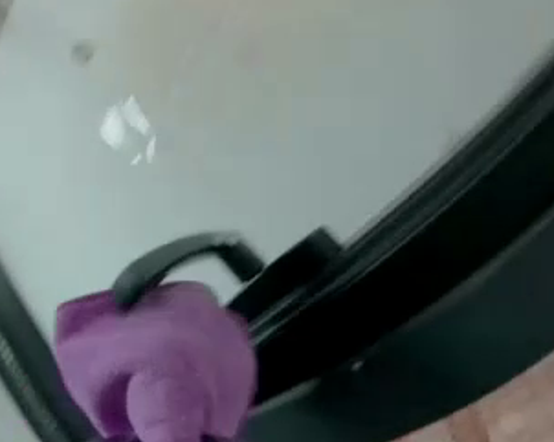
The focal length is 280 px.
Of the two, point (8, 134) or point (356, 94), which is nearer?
point (356, 94)

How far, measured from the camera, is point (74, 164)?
311 mm

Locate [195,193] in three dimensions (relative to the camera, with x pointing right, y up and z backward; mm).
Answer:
(-79, 30, -276)

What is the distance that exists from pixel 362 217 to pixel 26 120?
483 mm

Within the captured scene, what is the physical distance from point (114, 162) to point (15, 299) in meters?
0.355

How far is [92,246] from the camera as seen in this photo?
310mm

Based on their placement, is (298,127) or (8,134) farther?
(8,134)

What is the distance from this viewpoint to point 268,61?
25.3 centimetres

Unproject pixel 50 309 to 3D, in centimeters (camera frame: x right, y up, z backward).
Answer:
(-36.6, -13.0, -33.6)

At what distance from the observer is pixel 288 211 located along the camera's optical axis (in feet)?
0.844

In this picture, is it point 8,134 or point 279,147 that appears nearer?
point 279,147

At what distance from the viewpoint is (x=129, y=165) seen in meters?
0.291

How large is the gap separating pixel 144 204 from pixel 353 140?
217 millimetres

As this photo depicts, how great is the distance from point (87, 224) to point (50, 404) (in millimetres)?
309

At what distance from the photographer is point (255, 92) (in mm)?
258

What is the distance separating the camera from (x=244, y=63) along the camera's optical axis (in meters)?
0.258

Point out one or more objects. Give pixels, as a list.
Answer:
- curved black handle (177,261)
- purple cloth (155,360)

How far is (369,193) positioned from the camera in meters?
0.242
